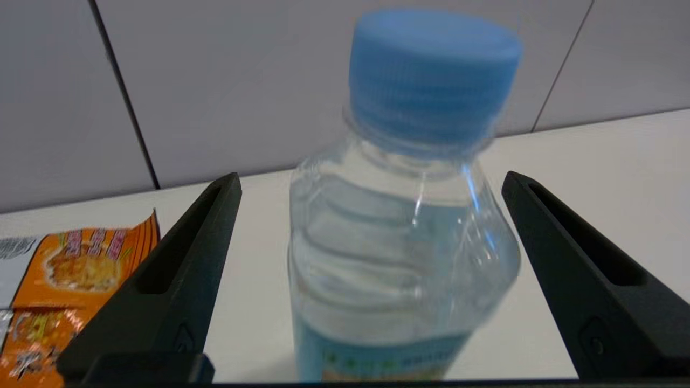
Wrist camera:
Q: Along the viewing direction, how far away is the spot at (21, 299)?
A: 15.8 centimetres.
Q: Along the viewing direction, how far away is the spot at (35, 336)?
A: 15.4 centimetres.
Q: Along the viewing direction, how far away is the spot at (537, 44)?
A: 32.9 centimetres.
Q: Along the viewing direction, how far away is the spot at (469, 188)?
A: 32.1 centimetres.
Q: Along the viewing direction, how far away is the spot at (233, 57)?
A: 24.5 centimetres.
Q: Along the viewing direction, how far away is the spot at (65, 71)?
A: 21.6 centimetres.
